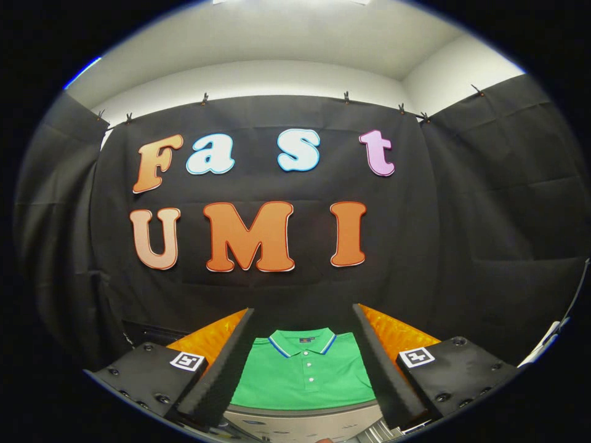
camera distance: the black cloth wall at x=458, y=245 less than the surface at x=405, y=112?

Yes.

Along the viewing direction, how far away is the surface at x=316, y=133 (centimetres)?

86.2 centimetres.

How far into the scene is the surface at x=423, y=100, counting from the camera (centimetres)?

102.2 centimetres.

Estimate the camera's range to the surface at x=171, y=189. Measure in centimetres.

76.6 centimetres.

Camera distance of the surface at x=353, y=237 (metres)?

0.821 metres.

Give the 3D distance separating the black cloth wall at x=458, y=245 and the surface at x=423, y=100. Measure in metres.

1.301 metres.

